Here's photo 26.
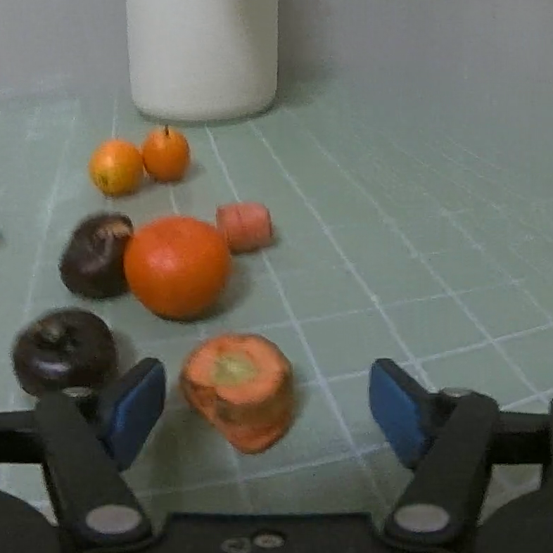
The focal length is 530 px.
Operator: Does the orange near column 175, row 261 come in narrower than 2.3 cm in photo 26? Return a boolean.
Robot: false
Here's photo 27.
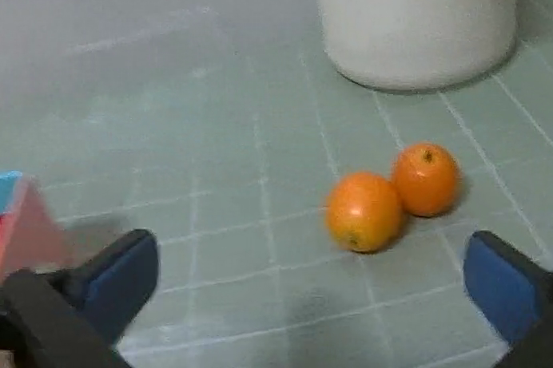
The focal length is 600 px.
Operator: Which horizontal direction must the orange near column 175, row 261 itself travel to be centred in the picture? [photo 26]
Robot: right
